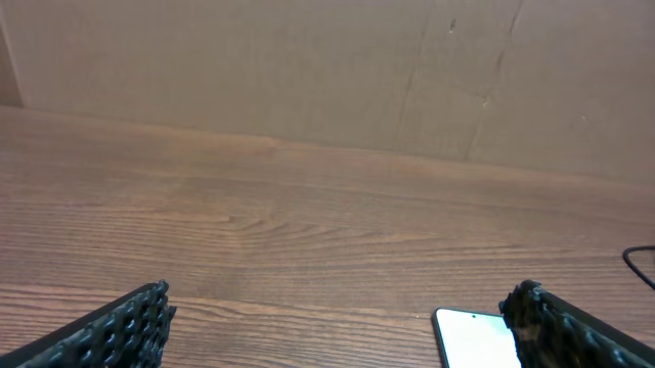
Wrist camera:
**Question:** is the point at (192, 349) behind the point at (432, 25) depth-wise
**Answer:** no

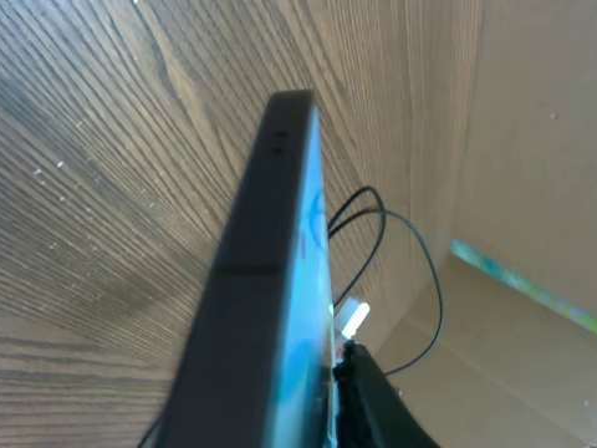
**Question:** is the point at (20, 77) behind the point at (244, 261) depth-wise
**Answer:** yes

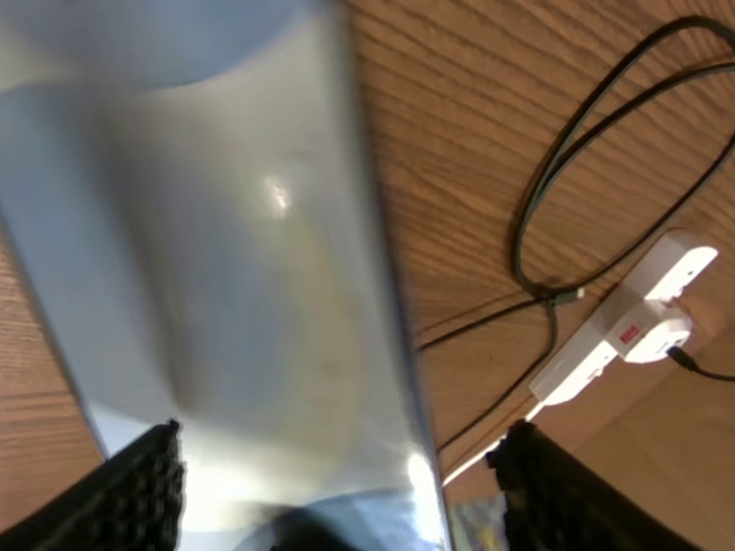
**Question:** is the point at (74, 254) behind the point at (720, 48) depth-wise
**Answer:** no

